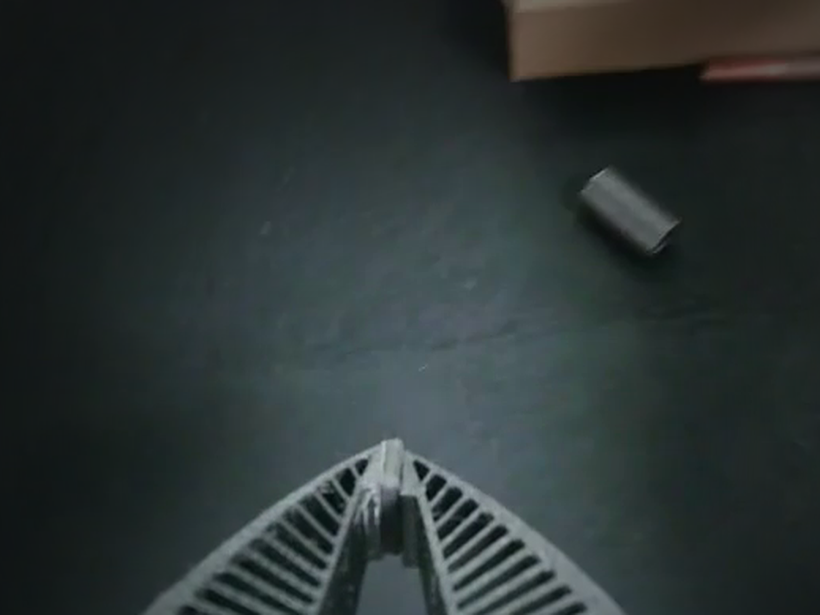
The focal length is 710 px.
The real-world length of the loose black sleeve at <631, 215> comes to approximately 1.4 inches.
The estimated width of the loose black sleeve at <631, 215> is 0.7 inches.
